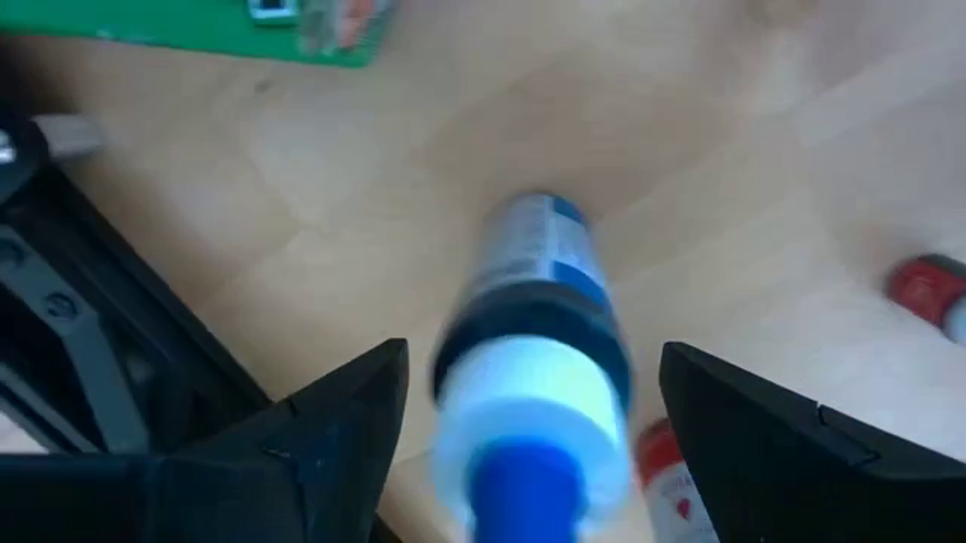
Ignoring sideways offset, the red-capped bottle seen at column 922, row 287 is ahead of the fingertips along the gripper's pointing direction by 2.9 cm.
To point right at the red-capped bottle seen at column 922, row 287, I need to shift 11.1 cm right and 0.7 cm up.
